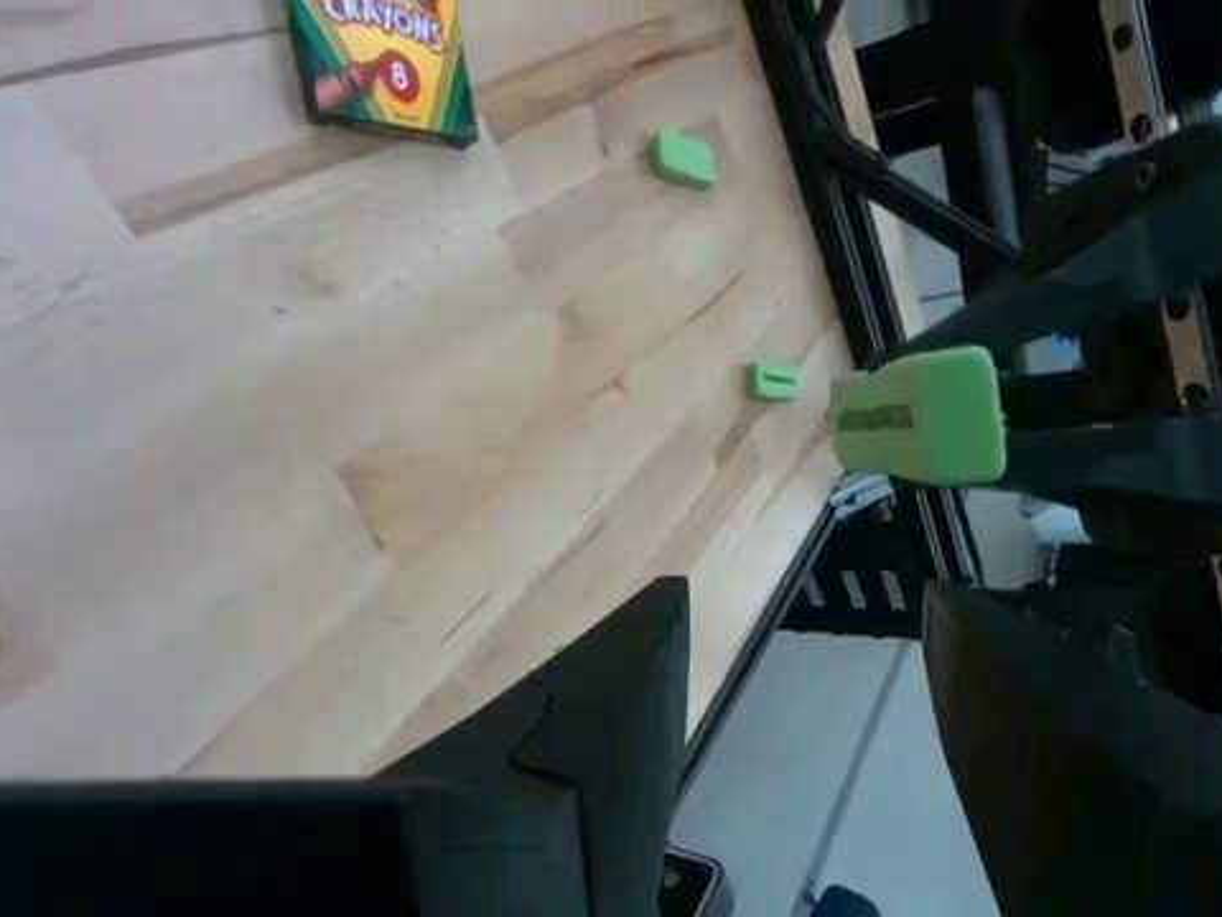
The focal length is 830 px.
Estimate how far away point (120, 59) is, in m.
0.233
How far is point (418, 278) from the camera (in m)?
0.315
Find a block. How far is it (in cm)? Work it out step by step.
Pixel: (925, 419)
Edges: (908, 358), (926, 484)
Span in pixels = sqrt((926 - 908)^2 + (484 - 358)^2) = 127 px
Physical span: about 2.1 cm
Depth = focal length * physical span / span in pixels = 830 * 2.1 / 127 = 13.7 cm
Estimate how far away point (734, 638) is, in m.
0.489
